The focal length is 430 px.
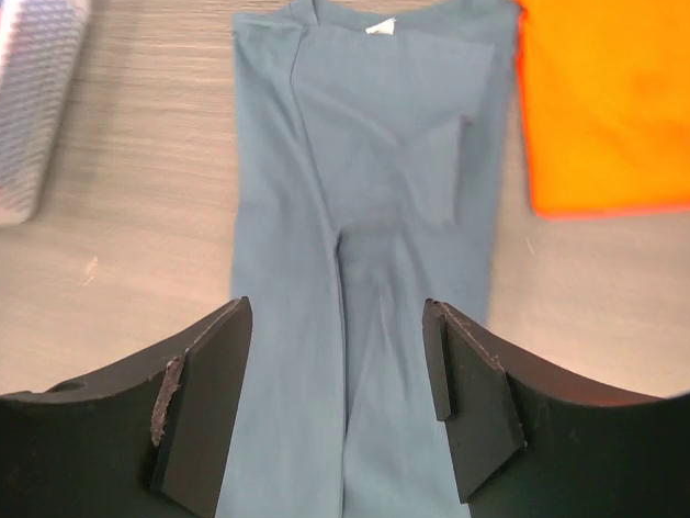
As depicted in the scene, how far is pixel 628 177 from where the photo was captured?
1.154 ft

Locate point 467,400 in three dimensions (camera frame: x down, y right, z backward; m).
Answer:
(0.034, 0.030, -0.104)

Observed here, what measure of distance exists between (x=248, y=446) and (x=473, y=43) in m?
0.435

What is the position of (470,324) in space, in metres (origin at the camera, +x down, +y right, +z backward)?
(0.018, 0.034, -0.115)

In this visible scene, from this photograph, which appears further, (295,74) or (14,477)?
(295,74)

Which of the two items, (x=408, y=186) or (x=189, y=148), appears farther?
(x=189, y=148)

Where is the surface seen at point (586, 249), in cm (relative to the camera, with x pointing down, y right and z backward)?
(-0.8, 20.3, -35.8)

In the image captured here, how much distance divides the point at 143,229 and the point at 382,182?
26.3cm

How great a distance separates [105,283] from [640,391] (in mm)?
518

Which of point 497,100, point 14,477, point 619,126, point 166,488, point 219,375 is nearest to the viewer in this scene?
point 14,477

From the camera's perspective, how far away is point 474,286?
0.375 meters

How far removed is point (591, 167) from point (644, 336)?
0.472 feet

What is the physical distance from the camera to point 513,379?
0.080 meters

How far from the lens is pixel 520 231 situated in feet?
1.223

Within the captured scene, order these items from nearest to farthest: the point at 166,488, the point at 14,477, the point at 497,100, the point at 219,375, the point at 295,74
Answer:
the point at 14,477
the point at 166,488
the point at 219,375
the point at 497,100
the point at 295,74

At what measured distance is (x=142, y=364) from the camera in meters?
0.086

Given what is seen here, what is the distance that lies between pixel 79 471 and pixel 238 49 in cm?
48.4

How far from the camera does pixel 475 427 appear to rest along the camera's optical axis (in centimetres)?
9.7

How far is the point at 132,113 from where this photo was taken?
486 millimetres

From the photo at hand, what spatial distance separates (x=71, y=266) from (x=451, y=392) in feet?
1.620

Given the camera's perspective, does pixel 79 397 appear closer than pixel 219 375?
Yes

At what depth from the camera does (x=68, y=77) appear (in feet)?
1.584

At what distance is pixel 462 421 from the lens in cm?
10.9
